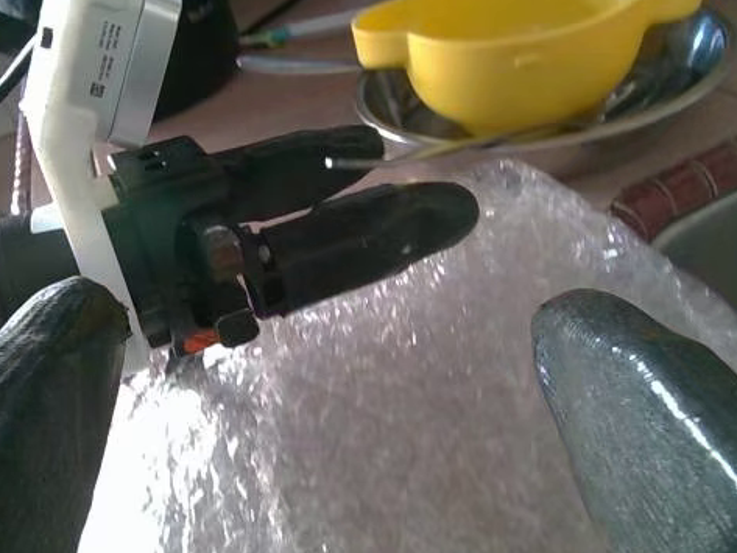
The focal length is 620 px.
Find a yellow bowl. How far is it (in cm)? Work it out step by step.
Position in the image: (510, 44)
Edge pixels: (380, 68), (695, 10)
Span in the image = sqrt((695 - 380)^2 + (68 - 10)^2) = 320 px
Physical span: about 12.9 cm
Depth = focal length * physical span / span in the image = 620 * 12.9 / 320 = 25.0 cm
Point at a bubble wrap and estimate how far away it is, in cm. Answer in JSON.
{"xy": [343, 493], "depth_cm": 15.4}
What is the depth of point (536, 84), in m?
0.24
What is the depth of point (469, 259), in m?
0.20
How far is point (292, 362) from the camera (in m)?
0.20
